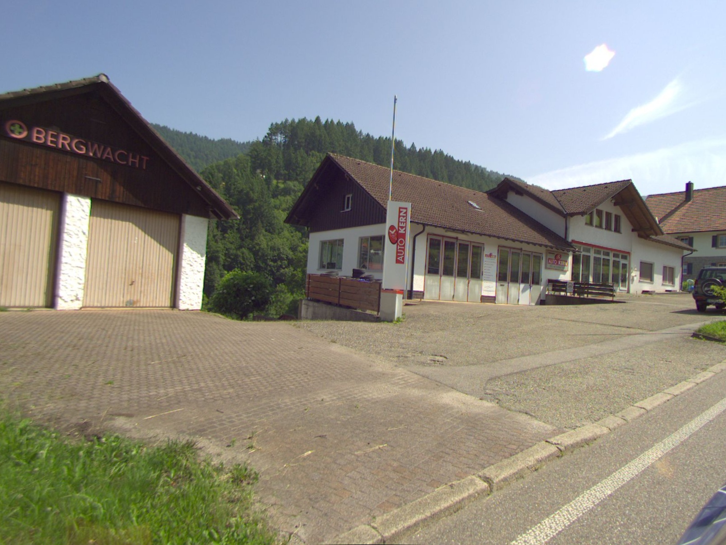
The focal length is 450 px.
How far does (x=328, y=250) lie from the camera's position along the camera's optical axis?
27.6 m

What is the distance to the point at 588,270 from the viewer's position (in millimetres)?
31275

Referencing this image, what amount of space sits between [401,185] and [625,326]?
1453 cm

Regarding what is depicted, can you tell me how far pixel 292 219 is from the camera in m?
29.0

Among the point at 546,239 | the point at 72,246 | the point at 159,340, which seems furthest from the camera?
the point at 546,239

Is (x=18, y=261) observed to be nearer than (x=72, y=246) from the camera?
Yes

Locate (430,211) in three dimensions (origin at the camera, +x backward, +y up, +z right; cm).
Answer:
(-2206, 286, 332)

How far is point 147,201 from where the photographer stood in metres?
13.1

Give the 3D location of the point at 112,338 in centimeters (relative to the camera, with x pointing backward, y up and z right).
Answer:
(-781, -108, -430)

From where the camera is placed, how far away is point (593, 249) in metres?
29.7

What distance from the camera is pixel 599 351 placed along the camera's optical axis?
859 centimetres

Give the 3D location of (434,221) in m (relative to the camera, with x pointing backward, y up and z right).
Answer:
(-20.80, 2.28, 3.30)

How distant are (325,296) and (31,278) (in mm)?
8759

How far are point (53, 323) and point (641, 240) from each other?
1429 inches

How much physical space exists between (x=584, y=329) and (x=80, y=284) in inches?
521

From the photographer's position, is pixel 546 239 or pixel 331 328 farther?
pixel 546 239

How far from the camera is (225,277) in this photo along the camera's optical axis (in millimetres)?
27957

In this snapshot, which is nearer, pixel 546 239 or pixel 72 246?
pixel 72 246

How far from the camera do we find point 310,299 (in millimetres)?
17949

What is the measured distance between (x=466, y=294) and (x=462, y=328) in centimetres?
1157

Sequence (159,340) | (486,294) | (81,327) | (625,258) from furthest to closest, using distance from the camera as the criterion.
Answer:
(625,258), (486,294), (81,327), (159,340)

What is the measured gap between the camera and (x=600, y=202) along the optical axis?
88.3 feet

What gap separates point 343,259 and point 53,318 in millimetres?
16888
